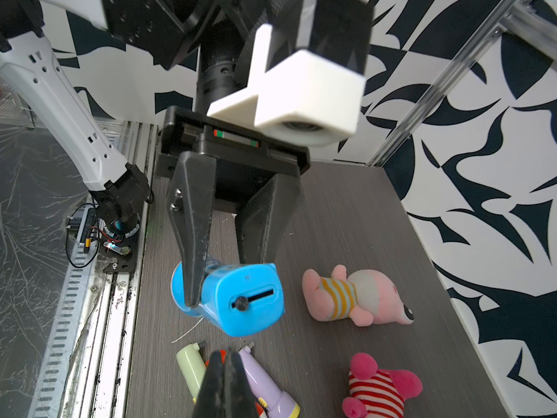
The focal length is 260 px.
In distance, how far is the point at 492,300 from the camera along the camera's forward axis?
64.3cm

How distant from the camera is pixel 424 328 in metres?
0.622

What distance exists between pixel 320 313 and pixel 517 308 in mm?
408

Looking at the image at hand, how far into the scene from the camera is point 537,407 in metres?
0.569

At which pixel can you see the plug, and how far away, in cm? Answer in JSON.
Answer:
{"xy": [239, 302], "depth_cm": 12.0}

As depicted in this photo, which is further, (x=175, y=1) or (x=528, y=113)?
(x=528, y=113)

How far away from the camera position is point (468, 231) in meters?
0.694

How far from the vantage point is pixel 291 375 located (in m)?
0.463

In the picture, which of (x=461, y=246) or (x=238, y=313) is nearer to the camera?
(x=238, y=313)

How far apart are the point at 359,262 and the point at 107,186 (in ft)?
1.854

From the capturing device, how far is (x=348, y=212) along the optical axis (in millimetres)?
750

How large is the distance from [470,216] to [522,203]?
0.307 feet

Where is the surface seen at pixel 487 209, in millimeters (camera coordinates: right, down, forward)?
(448, 2, 666)

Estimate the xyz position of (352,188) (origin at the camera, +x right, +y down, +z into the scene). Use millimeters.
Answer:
(207, -55, 814)

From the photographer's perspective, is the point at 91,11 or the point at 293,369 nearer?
the point at 91,11

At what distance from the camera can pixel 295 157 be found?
18.4 centimetres

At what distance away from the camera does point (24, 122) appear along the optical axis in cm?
54.5

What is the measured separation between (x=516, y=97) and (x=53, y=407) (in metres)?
0.982
